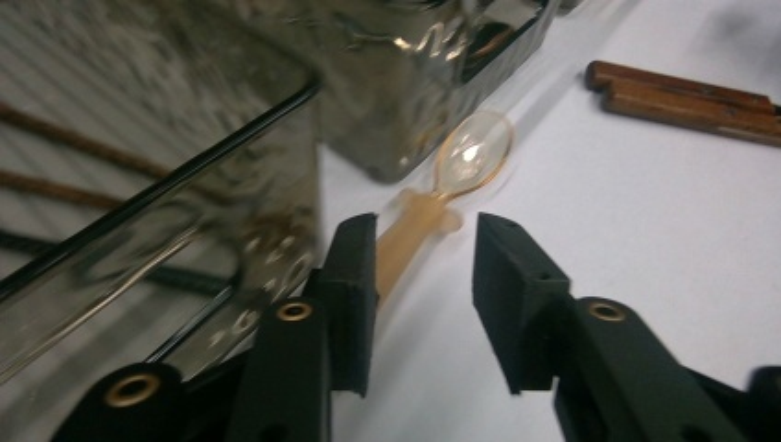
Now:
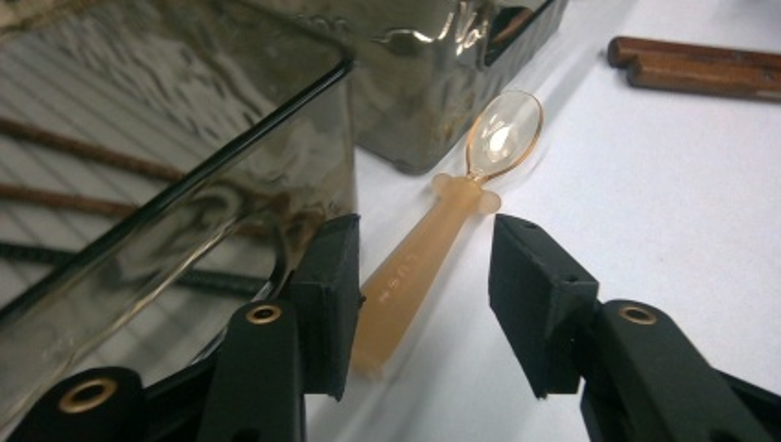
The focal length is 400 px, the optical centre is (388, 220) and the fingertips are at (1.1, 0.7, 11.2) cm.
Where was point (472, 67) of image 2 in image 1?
[448, 83]
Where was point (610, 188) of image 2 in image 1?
[572, 210]
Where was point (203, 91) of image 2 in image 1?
[179, 85]
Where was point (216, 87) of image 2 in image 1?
[192, 83]
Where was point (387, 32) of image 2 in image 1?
[364, 39]
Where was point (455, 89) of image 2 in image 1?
[430, 103]
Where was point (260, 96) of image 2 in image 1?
[235, 97]
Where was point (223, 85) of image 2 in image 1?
[199, 82]
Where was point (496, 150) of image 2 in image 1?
[464, 168]
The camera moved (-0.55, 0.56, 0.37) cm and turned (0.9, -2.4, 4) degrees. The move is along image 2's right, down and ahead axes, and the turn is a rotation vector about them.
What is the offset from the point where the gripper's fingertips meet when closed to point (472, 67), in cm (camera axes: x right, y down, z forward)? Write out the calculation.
In image 1: (448, 83)
Lens distortion: small
Without the rotation = (448, 83) rotated by (-0.9, 2.4, -4) degrees = (455, 85)
Shift in y = 85 − 67 = 18 px
Pixels from centre = 85 − 220 = -135 px
Depth = (focal length × move down − pixels from centre × move ahead) / shift = (400 × 0.56 − (-135) × 0.37) / 18 = (224 − (-49.95)) / 18 = 273.95 / 18 = 15.2 cm
Right of the camera = (x − centre x) × depth / focal length = (472 − 388) × 15.2 / 400 = 3.2 cm
Down from the camera = (y − centre y) × depth / focal length = (67 − 220) × 15.2 / 400 = -5.8 cm
From the fingertips = (right, down, depth) − fingertips = (3.2, -5.8, 15.2) − (1.1, 0.7, 11.2) = (2.1, -6.5, 4.0) cm
Between the fingers? no
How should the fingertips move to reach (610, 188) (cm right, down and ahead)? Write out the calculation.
In image 1: (572, 210)
Lens distortion: small
Without the rotation = (572, 210) rotated by (-0.9, 2.4, -4) degrees = (592, 202)
Shift in x = 592 − 610 = -18 px
Pixels from centre = 592 − 388 = 204 px
Depth = (focal length × move right − pixels from centre × move ahead) / shift = (400 × (-0.55) − 204 × 0.37) / (-18) = (-220 − 75.48) / (-18) = -295.48 / (-18) = 16.4 cm
Right of the camera = (x − centre x) × depth / focal length = (610 − 388) × 16.4 / 400 = 9.1 cm
Down from the camera = (y − centre y) × depth / focal length = (188 − 220) × 16.4 / 400 = -1.3 cm
From the fingertips = (right, down, depth) − fingertips = (9.1, -1.3, 16.4) − (1.1, 0.7, 11.2) = (8.0, -2.0, 5.2) cm
Between the fingers? no
